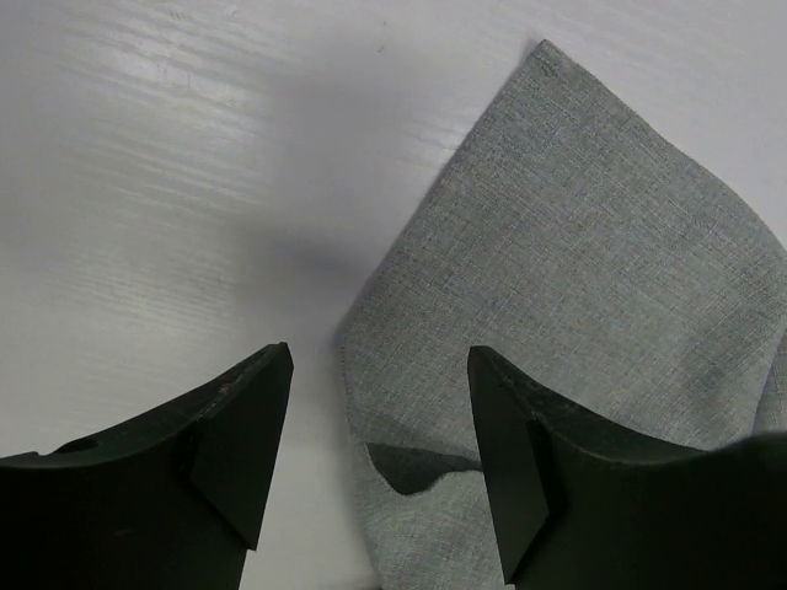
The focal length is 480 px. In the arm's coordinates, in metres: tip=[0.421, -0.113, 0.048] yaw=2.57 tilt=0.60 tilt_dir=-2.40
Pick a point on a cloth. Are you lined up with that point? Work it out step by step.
Cloth: pixel (572, 245)
Where the gripper would land, going straight down: (366, 318)
Offset right in the picture ≈ 0.079 m
Offset up in the picture ≈ 0.026 m
Picture right, in the arm's axes = (cos(yaw), sin(yaw)) = (cos(2.57), sin(2.57)) = (-0.841, 0.541)
Picture up, in the arm's axes = (-sin(yaw), cos(yaw)) = (-0.541, -0.841)
Move = offset right × picture right + offset up × picture up = 0.079 × (-0.841, 0.541) + 0.026 × (-0.541, -0.841) = (-0.081, 0.021) m
Target = tip + move = (0.421, -0.113) + (-0.081, 0.021) = (0.340, -0.092) m
Length of the move = √((-0.081)² + 0.021²) = 0.084 m
Lined up (within 0.02 m)? 0.084 ≥ 0.02, so no
